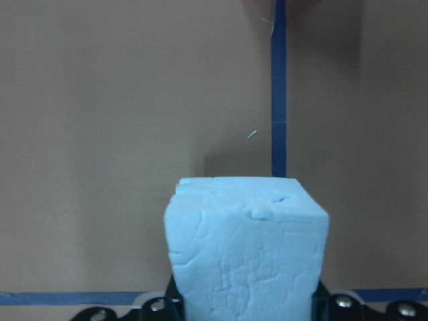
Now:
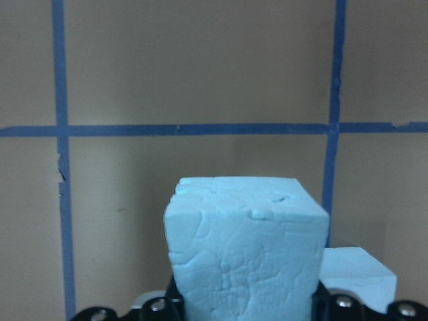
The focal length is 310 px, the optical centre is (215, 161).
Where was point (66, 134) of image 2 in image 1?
hidden
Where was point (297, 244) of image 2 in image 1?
moved
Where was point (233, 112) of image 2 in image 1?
out of view
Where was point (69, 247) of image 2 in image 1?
out of view
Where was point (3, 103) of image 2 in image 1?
hidden
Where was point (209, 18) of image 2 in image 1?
out of view
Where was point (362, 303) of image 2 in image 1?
on the gripper
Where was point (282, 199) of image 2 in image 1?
moved
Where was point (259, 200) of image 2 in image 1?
moved
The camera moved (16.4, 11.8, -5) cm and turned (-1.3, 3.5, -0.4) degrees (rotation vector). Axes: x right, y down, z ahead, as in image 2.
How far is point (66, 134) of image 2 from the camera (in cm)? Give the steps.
Match in image 1: hidden, so can't triangulate
Estimated depth ≈ 27.3 cm
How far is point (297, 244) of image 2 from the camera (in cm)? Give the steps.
Match in image 1: it moved, so can't triangulate
Estimated depth ≈ 11.5 cm
